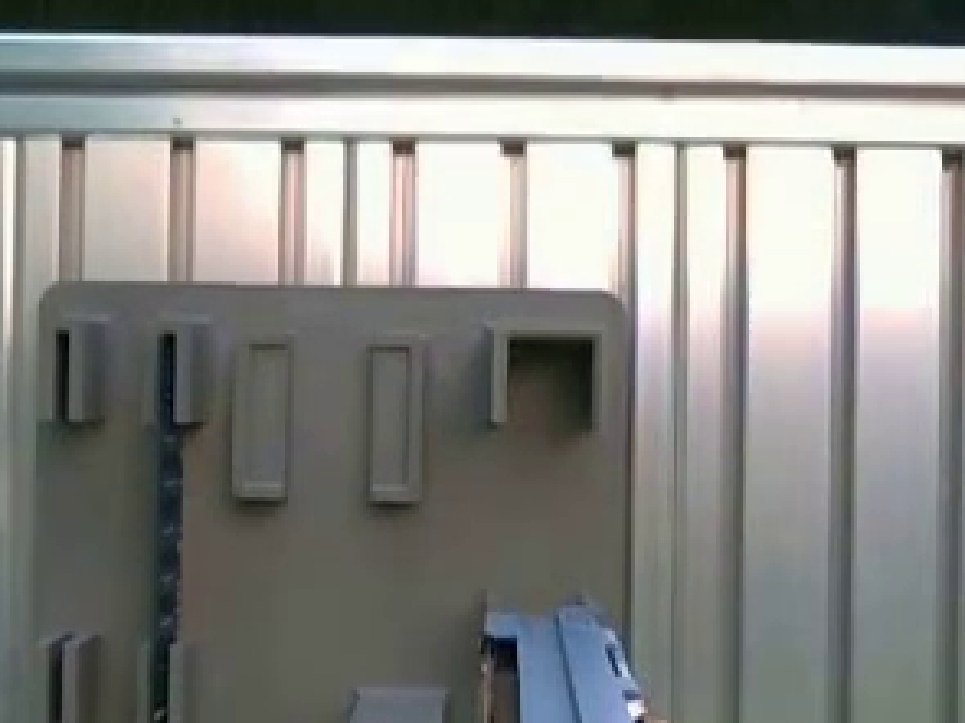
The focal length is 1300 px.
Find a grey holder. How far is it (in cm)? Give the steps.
Position in the image: (289, 479)
Edge pixels: (33, 595), (622, 604)
Apparent span = √((622 − 33)² + (604 − 595)²) = 589 px
Actual span ≈ 20.7 cm
Distance = focal length × actual span ÷ apparent span = 1300 × 20.7 ÷ 589 = 45.7 cm
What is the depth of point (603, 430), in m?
0.46
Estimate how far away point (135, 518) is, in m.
0.45
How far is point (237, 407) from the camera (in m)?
0.45
